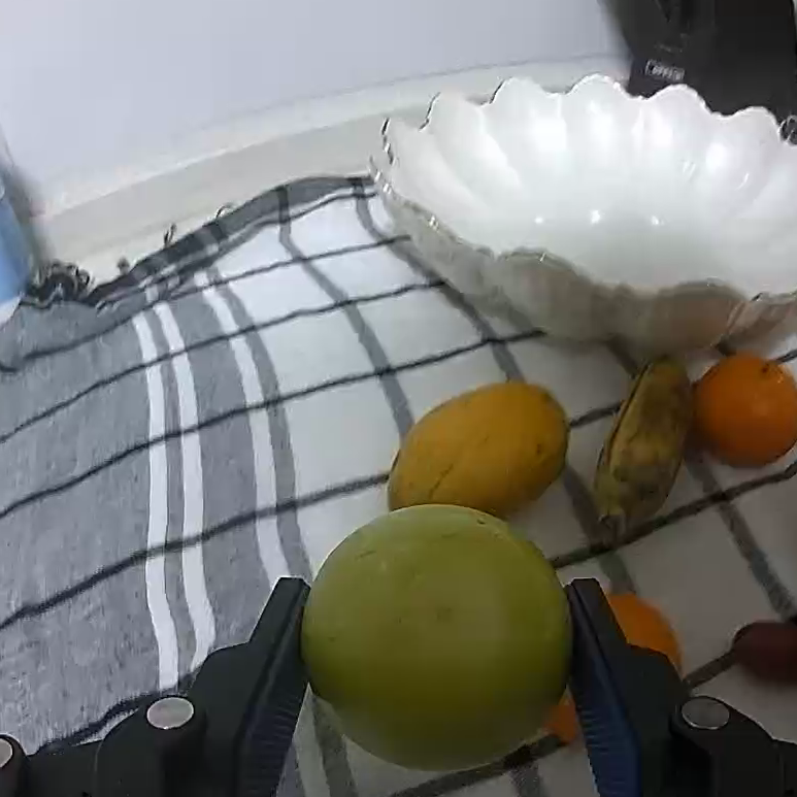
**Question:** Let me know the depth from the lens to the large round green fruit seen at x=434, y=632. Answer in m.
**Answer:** It's 0.088 metres away.

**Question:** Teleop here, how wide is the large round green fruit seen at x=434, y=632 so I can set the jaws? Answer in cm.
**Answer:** Close to 4.2 centimetres.

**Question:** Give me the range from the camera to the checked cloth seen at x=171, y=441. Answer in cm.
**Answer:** It's roughly 27.4 centimetres from the lens.

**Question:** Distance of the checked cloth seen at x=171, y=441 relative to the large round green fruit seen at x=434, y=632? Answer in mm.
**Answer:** Best guess: 223 millimetres.

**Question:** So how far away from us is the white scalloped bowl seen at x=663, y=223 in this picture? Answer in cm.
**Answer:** I'd say 37.0 centimetres.

